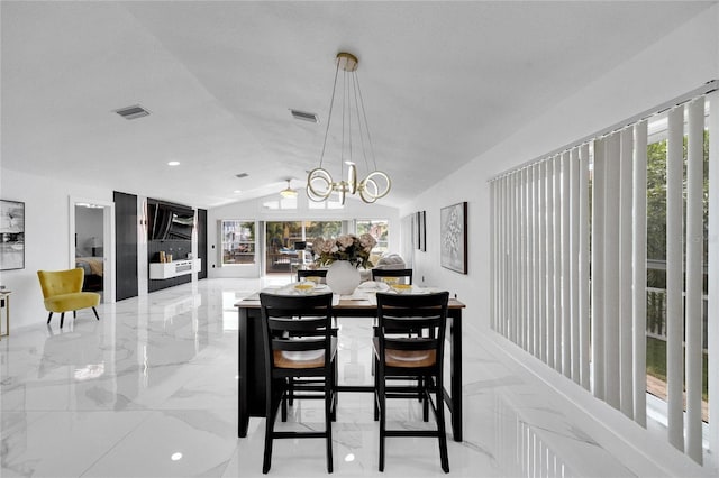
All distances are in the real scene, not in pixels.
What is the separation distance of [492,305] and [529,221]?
1.20 meters

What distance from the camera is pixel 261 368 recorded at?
2.39 metres

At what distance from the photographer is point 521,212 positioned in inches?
120

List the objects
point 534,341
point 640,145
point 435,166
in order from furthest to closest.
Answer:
point 435,166, point 534,341, point 640,145

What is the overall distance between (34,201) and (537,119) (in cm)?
676

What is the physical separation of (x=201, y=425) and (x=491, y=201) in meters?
3.29

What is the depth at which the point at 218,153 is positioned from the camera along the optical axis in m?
5.95

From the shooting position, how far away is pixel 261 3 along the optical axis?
2.06 m

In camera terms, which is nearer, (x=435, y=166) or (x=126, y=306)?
(x=435, y=166)

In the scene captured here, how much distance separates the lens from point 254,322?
2.37 meters

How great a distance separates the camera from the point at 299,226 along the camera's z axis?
11141 mm

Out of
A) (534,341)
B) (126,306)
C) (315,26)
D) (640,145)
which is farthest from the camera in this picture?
(126,306)

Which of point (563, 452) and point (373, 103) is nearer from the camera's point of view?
point (563, 452)

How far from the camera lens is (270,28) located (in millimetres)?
2314

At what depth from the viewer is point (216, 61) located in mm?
3021

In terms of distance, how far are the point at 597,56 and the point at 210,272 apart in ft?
36.4

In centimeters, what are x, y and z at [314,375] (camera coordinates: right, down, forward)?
(-26, 79, 204)

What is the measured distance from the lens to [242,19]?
226 centimetres

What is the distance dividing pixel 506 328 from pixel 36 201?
6719 millimetres

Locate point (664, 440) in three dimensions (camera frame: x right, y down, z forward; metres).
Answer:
(1.49, 0.99, 1.73)

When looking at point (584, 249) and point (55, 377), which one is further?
point (55, 377)

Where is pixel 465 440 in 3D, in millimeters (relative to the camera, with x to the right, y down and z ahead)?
(674, 1281, 2236)

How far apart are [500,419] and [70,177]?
6817 millimetres
